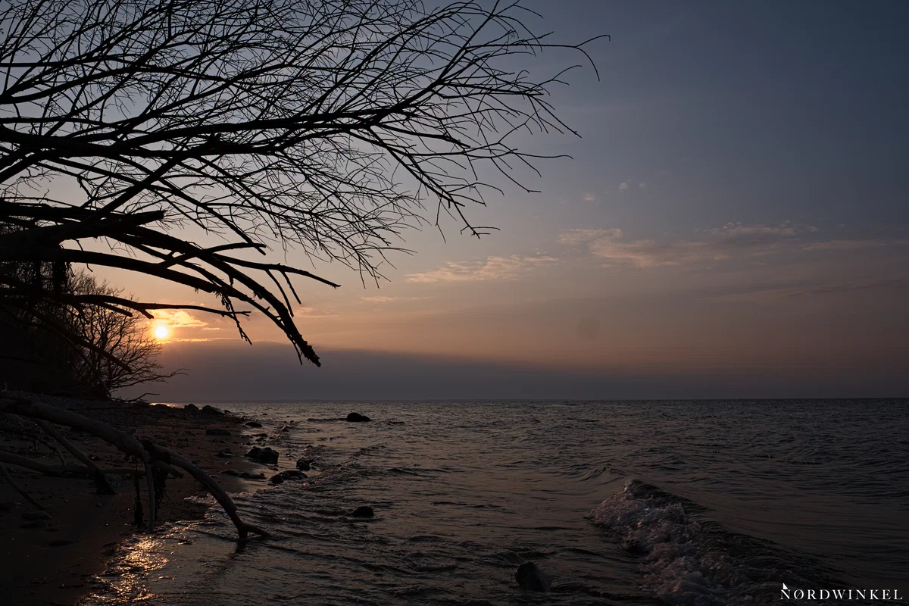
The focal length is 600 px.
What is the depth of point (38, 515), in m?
6.441
